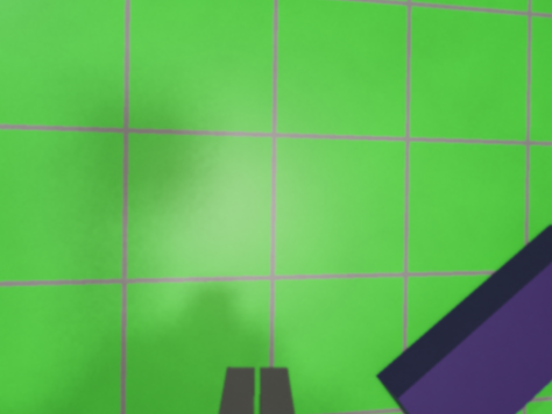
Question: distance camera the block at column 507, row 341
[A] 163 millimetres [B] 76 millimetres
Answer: [A] 163 millimetres

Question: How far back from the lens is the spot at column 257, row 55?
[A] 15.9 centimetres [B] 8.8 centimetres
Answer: [A] 15.9 centimetres

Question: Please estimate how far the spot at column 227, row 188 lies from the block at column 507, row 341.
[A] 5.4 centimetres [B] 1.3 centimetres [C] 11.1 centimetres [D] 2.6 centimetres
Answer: [C] 11.1 centimetres

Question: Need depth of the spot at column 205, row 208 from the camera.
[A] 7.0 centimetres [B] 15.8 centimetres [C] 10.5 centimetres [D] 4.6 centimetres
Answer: [B] 15.8 centimetres

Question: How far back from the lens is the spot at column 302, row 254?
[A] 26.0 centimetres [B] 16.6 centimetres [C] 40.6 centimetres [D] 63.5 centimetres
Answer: [B] 16.6 centimetres

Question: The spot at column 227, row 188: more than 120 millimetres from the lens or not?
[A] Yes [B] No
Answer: [A] Yes

